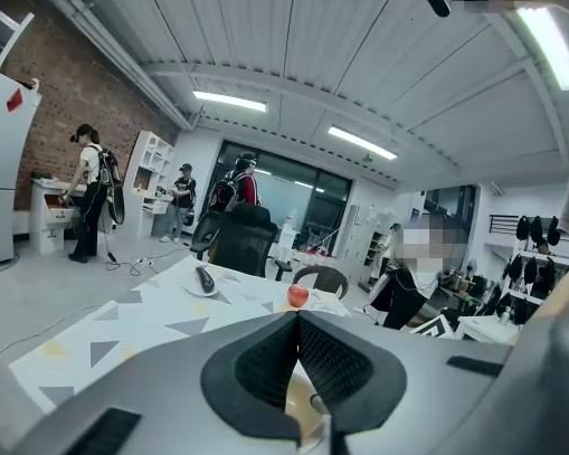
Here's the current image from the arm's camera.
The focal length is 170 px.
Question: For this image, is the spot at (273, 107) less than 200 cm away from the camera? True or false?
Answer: False

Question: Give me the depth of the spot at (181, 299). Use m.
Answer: Maybe 0.412 m.

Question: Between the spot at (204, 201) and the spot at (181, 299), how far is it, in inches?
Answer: About 153.8 in, straight-line.

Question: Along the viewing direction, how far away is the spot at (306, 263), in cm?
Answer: The depth is 371.7 cm.

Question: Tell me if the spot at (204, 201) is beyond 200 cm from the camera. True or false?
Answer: True

